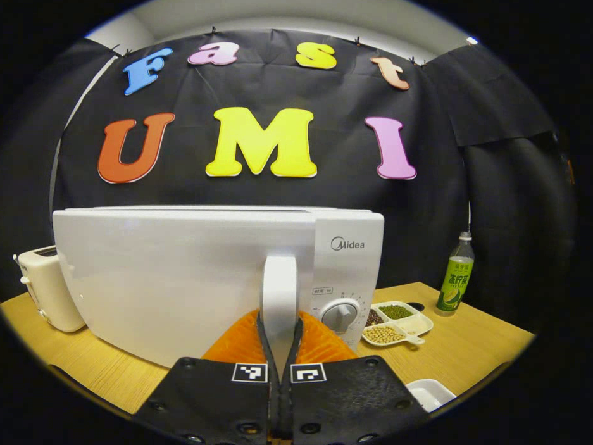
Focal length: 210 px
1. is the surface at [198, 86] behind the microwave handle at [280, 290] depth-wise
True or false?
True.
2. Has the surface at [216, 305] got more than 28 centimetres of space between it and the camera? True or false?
False.
